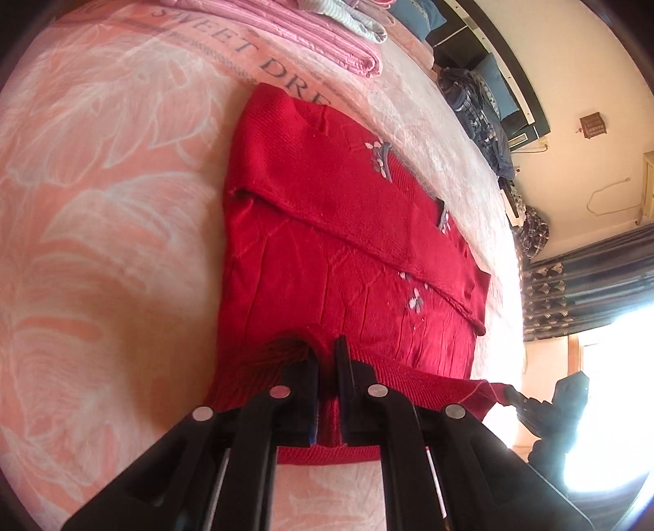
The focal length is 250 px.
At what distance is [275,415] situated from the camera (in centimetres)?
6.8

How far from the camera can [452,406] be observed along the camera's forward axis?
6.7 cm

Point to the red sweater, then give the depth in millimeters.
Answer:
(348, 253), 233 millimeters

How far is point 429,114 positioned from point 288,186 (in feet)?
2.014

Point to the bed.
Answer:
(102, 204)

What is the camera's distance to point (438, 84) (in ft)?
2.754

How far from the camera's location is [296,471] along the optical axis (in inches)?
6.16

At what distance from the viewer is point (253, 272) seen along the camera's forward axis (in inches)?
6.67

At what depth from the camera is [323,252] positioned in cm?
21.5

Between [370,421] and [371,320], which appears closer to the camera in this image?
[370,421]

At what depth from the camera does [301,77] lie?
25.4cm

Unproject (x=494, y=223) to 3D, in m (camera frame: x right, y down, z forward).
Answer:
(0.588, -0.188, 0.717)

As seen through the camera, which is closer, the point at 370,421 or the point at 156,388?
the point at 370,421

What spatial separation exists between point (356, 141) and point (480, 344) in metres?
0.434

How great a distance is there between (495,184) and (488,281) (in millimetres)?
920

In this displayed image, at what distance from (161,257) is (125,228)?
3.3cm

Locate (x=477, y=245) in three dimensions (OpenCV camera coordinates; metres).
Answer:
(0.364, -0.077, 0.523)

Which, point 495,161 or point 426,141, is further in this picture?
point 495,161

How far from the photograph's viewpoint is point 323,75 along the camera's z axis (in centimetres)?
28.5
